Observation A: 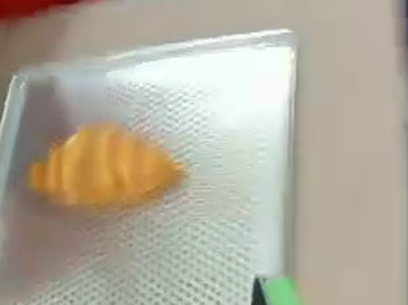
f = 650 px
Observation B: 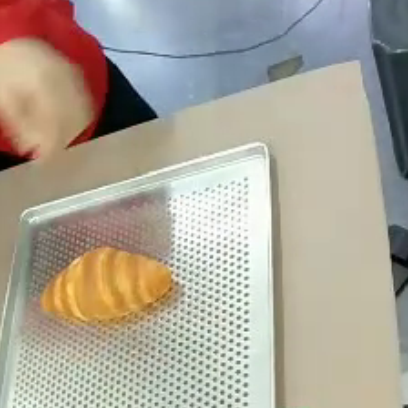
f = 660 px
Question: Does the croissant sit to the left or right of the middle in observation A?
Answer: left

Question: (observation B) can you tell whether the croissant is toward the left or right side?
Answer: left

